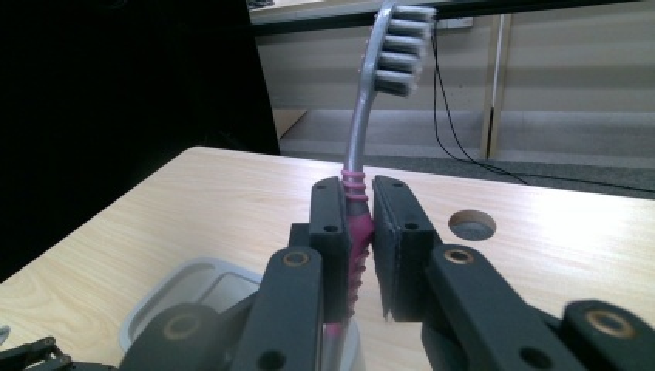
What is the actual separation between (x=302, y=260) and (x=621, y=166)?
192.2 cm

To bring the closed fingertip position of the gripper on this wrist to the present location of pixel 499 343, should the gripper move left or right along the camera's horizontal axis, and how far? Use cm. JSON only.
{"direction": "right", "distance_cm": 1.6}

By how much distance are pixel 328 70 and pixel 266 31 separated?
0.488 m

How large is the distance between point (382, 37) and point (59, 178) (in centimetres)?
112.1

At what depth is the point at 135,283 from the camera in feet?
1.330

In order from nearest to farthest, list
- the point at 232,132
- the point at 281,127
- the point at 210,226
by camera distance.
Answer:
the point at 210,226 → the point at 232,132 → the point at 281,127

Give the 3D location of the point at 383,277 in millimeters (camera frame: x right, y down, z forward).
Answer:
(15, 24, 87)

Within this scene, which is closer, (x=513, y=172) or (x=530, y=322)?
(x=530, y=322)

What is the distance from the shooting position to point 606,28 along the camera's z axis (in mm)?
1139

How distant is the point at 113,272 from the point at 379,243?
1.483ft

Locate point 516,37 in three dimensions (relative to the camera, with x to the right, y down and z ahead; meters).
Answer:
(0.711, -0.552, 1.250)

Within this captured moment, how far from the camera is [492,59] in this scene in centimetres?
132.2

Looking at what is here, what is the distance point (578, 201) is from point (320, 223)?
408mm

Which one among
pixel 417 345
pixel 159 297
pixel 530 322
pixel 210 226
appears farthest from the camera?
pixel 210 226

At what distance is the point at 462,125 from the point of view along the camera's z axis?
158.9 centimetres

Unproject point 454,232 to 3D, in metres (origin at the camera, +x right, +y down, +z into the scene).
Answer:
(0.149, 0.055, 0.390)

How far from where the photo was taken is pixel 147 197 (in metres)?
0.562

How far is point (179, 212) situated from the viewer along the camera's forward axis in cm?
50.9

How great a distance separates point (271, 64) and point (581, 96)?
139.1 centimetres

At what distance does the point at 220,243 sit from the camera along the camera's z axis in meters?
0.436

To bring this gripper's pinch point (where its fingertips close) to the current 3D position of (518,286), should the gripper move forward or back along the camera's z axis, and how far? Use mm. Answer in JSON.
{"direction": "forward", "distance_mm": 195}

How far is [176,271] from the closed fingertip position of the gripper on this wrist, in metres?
0.188

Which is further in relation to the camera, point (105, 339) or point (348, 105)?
point (348, 105)

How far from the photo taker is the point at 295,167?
54.7cm

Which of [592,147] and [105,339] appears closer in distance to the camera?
[105,339]

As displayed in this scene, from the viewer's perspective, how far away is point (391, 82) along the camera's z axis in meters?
0.099

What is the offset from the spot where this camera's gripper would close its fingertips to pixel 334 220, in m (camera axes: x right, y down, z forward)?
(-0.007, 0.002, -0.030)
